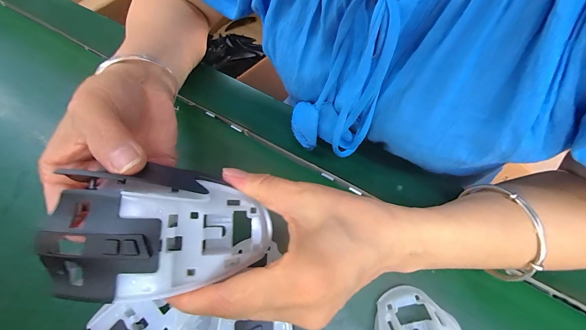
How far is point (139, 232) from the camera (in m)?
0.123
